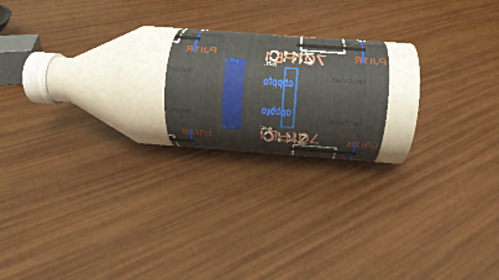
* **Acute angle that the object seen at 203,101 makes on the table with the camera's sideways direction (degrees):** 7 degrees
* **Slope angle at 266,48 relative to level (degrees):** 18 degrees
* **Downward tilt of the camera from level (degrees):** 32 degrees
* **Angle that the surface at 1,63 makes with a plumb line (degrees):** 0 degrees
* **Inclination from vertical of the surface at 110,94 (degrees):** 13 degrees
